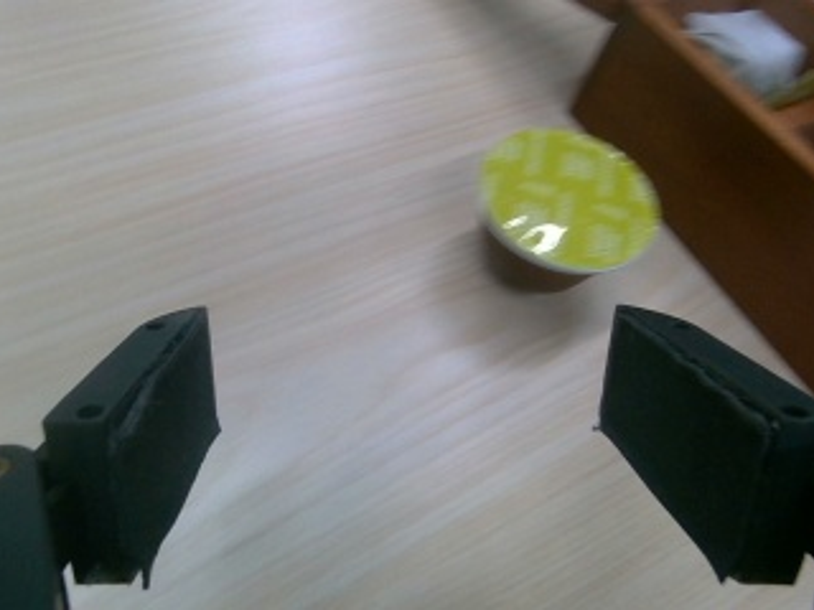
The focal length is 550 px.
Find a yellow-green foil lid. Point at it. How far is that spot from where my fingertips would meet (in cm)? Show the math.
Where the fingertips would meet: at (401, 341), depth ≈ 11.4 cm
Yellow-green foil lid: at (573, 209), depth ≈ 16.1 cm
Ahead = object depth − fingertip depth = 16.1 − 11.4 = 4.7 cm
Right of the fingertips ≈ 5.4 cm
Down from the fingertips ≈ -3.5 cm
Distance = √(ahead² + right² + down²) = √(4.7² + 5.4² + (-3.5)²) = 8.0 cm
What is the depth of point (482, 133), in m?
0.22
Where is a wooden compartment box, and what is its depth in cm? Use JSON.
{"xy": [787, 235], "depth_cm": 16.6}
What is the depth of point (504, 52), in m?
0.25
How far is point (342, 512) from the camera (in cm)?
15.0
